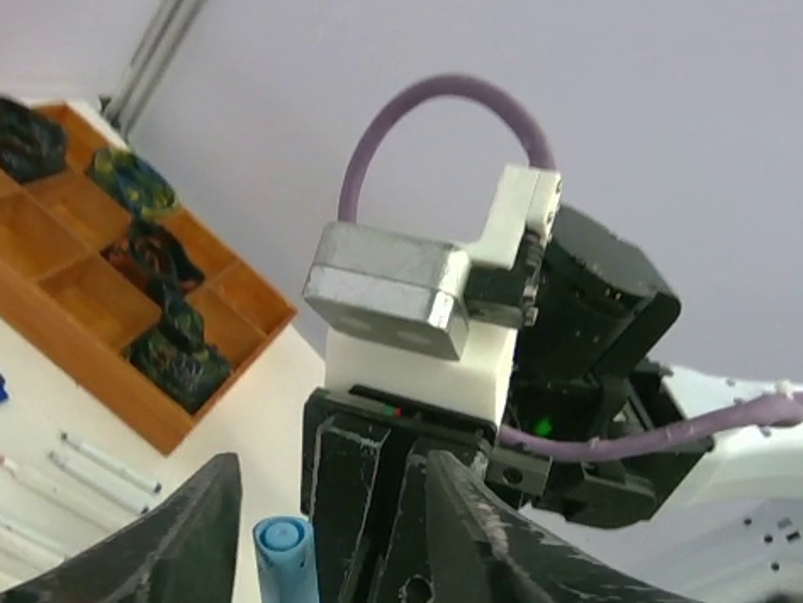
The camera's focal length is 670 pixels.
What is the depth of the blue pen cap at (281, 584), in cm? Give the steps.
Actual size ≈ 1.2 cm
Edges: (260, 587), (316, 581)
Apparent size = sqrt((316 - 260)^2 + (587 - 581)^2) = 56 px
Depth = focal length * actual size / apparent size = 670 * 1.2 / 56 = 14.4 cm
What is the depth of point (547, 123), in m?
0.70
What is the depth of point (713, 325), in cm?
70.2
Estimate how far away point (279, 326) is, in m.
0.70
